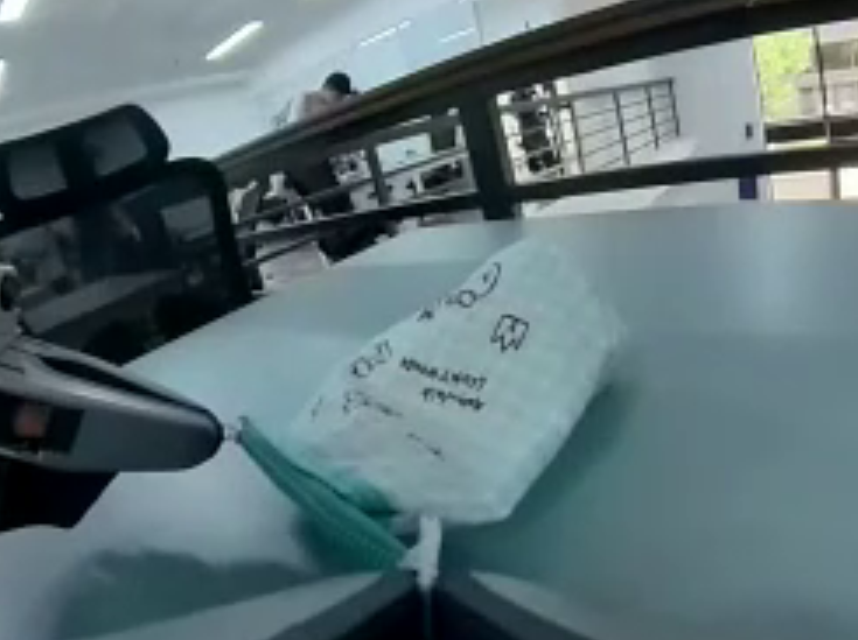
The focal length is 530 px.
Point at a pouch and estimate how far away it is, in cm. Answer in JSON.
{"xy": [471, 368], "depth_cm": 22.2}
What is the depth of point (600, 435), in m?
0.245
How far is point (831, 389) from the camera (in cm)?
22.1
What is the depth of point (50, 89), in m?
4.569
